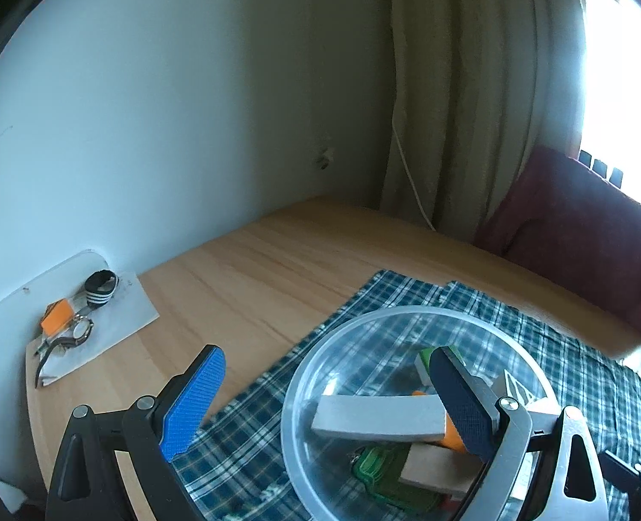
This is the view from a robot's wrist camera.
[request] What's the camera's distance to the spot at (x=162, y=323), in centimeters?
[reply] The spot at (x=162, y=323) sits about 31.5 centimeters away.
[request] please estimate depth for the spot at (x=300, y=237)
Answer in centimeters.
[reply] The spot at (x=300, y=237) sits about 46.9 centimeters away.
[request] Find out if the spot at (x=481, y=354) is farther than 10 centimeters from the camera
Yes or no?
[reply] yes
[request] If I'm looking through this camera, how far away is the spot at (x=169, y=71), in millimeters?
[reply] Roughly 337 millimeters from the viewpoint.
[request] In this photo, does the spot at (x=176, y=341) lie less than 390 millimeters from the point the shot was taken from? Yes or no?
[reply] yes
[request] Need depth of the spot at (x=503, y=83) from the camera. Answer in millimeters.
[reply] Roughly 414 millimeters from the viewpoint.
